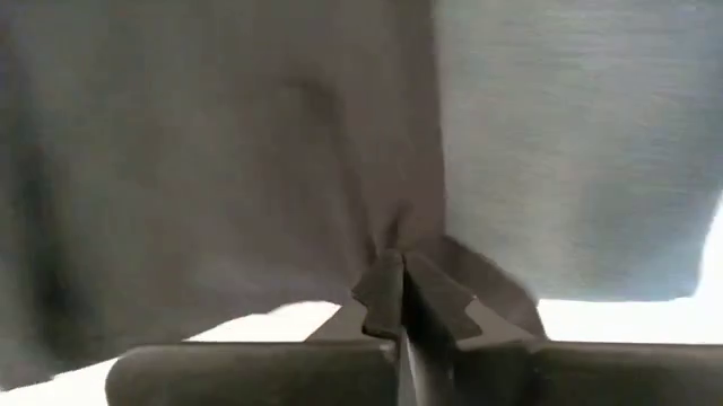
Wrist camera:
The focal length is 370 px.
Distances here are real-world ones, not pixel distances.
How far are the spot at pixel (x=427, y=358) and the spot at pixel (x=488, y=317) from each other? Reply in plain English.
I get 0.016 m.
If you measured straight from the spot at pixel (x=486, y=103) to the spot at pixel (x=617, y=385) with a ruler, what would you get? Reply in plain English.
Straight line: 0.135 m.
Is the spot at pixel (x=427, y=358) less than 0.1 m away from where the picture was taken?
yes
